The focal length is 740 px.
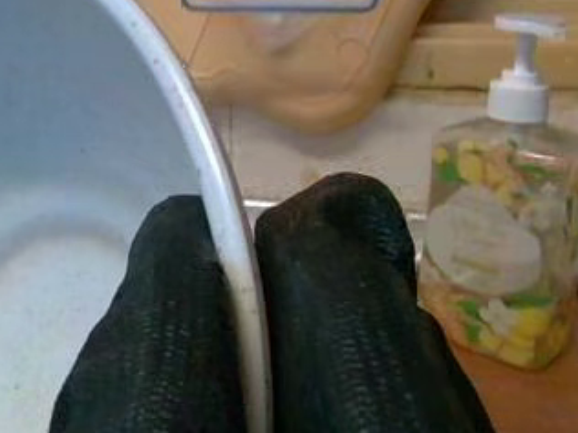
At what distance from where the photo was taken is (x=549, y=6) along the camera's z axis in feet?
1.686

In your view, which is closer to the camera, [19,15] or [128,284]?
[128,284]

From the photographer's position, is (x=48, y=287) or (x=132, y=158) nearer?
(x=132, y=158)

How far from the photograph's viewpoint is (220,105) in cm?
52.9

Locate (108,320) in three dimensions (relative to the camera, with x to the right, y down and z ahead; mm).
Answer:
(-17, 10, 67)

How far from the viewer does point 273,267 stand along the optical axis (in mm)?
77

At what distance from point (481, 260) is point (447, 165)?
0.171 feet

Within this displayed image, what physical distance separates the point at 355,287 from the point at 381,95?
449 millimetres

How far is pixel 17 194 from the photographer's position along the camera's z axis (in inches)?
6.31

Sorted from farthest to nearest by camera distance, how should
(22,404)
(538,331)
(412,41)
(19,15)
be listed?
(412,41), (538,331), (22,404), (19,15)

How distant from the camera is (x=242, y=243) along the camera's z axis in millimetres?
76

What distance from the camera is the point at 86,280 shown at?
15.2 centimetres

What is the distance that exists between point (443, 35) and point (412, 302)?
45.9 centimetres

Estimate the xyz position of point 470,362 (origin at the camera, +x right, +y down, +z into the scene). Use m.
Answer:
(0.095, 0.077, 0.420)

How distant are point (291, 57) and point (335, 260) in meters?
0.437

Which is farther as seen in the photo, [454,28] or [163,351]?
[454,28]

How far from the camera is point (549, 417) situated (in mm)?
380

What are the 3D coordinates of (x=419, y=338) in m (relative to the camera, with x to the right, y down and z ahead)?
(0.011, 0.010, 0.066)

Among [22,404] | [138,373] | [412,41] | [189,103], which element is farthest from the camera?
[412,41]

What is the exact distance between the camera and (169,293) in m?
0.068

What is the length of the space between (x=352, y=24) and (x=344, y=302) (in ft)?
1.434

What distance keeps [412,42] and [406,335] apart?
46.0 cm

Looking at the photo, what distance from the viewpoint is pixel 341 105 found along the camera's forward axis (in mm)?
501
